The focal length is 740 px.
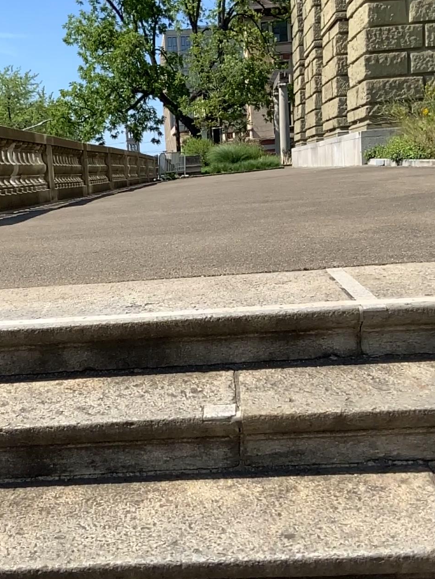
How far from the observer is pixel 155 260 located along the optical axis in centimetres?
269

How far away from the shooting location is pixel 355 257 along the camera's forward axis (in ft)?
8.32

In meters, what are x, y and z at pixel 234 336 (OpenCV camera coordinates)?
(0.04, 0.12, 1.90)

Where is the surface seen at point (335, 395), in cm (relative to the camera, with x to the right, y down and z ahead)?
(26, 23, 167)

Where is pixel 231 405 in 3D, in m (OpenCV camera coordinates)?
(0.03, 0.25, 1.63)

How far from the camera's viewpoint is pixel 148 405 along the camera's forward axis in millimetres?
1656

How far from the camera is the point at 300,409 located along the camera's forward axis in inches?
63.0

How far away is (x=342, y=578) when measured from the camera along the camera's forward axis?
1325 millimetres

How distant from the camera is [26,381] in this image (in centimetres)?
183

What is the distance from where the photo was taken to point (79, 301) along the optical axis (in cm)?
203

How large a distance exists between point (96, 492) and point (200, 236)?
1.77 meters

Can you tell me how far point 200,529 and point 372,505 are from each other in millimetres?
343

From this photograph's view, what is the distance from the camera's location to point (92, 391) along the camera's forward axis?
1.73 metres

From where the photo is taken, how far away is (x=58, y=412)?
1.65 m
